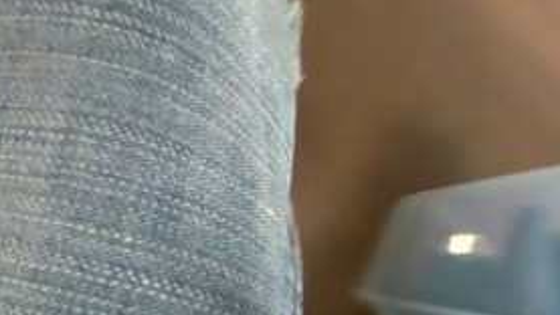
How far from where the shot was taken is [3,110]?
0.07m

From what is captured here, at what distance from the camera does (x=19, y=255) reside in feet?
0.22

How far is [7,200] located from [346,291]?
29.1 centimetres

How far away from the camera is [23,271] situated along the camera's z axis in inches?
2.61

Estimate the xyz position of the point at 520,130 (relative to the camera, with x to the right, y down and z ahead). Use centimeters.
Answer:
(14.4, -1.8, 44.0)

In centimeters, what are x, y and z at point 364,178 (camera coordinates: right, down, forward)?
(4.2, 1.1, 36.2)

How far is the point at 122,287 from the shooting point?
0.220ft

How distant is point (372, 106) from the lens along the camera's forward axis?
371mm

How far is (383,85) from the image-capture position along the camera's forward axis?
0.38 m

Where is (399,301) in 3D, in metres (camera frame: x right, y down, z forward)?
(0.054, 0.069, 0.335)

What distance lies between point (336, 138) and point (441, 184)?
0.08 metres

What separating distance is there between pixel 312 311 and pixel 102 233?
0.899ft

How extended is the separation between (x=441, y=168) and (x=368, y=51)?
7.9 centimetres

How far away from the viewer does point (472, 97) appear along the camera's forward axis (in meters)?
0.42

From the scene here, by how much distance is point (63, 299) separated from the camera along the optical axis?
65 mm

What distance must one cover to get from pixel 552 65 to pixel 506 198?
16.7cm

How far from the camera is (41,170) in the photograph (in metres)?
0.07
